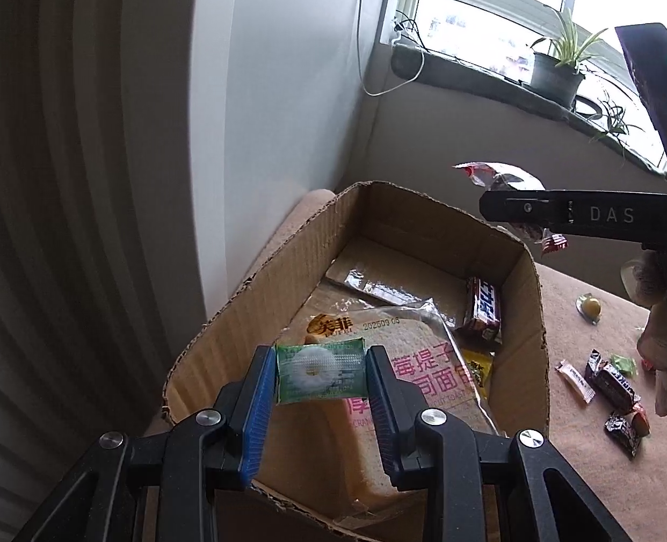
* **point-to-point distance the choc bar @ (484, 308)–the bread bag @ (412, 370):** 0.107m
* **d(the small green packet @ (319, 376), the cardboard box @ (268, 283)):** 0.082m
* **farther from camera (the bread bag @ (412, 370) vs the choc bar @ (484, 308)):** the choc bar
